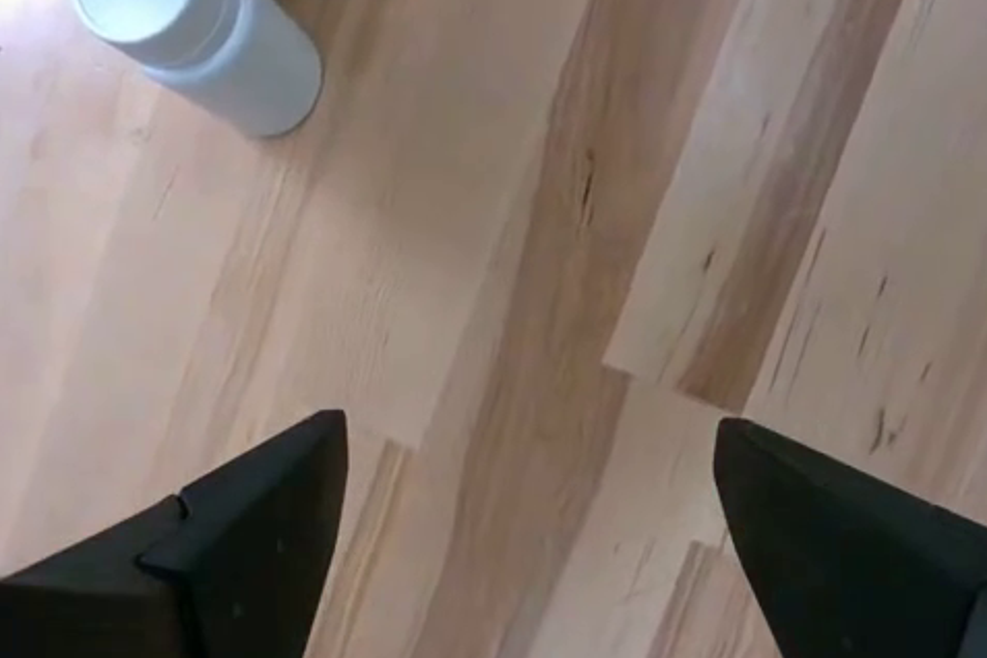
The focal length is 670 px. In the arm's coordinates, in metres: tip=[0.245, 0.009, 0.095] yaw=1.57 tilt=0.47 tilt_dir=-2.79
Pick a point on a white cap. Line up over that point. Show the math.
White cap: pixel (156, 1)
Going straight down, the gripper lands at: (572, 426)
Error right in the picture ≈ -0.093 m
Error up in the picture ≈ 0.104 m
Picture right, in the arm's axes = (cos(yaw), sin(yaw)) = (cos(1.57), sin(1.57)) = (0.001, 1.000)
Picture up, in the arm's axes = (-sin(yaw), cos(yaw)) = (-1.000, 0.001)
Move = error right × picture right + error up × picture up = -0.093 × (0.001, 1.000) + 0.104 × (-1.000, 0.001) = (-0.104, -0.093) m
Goal = tip + move = (0.245, 0.009) + (-0.104, -0.093) = (0.141, -0.084) m
Distance to move = √((-0.104)² + (-0.093)²) = 0.140 m
Lined up before the move (within 0.02 m)? 0.140 ≥ 0.02, so no
